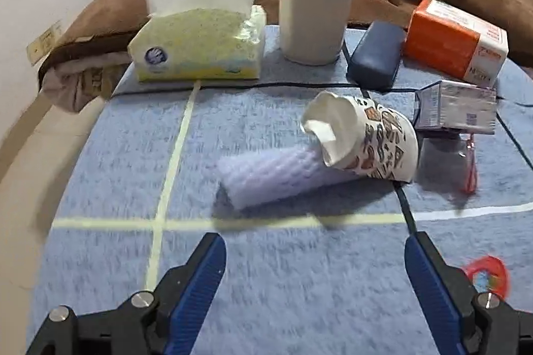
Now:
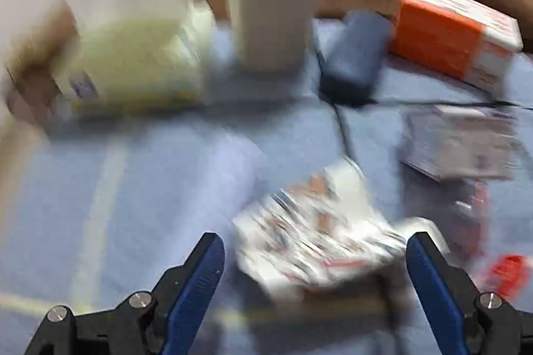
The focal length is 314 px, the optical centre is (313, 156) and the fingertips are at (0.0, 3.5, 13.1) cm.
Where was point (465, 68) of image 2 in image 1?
[465, 69]
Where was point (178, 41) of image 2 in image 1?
[241, 28]
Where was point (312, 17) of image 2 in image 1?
[346, 20]
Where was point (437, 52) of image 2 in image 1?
[442, 56]
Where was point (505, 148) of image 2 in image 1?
[490, 111]
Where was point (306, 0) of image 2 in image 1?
[344, 6]
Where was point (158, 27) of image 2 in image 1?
[224, 16]
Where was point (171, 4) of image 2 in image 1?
out of view
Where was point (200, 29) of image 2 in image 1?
[258, 21]
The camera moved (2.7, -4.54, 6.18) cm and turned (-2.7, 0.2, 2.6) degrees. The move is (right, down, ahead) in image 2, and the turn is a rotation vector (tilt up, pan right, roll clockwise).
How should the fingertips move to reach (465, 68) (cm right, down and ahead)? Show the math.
Match in image 1: (465, 69)
Lens distortion: too large to triangulate
Depth: about 28.2 cm
Right of the camera: about 15.3 cm
Down from the camera: about -8.9 cm
Offset = (right, down, depth) - fingertips = (15.3, -8.9, 28.2) - (0.0, 3.5, 13.1) = (15.3, -12.4, 15.1) cm
Between the fingers? no
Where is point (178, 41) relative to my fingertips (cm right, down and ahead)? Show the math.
Match in image 1: (241, 28)
Lens distortion: too large to triangulate
Depth: about 20.9 cm
Right of the camera: about -10.2 cm
Down from the camera: about -8.6 cm
Offset = (right, down, depth) - fingertips = (-10.2, -8.6, 20.9) - (0.0, 3.5, 13.1) = (-10.2, -12.1, 7.8) cm
Between the fingers? no
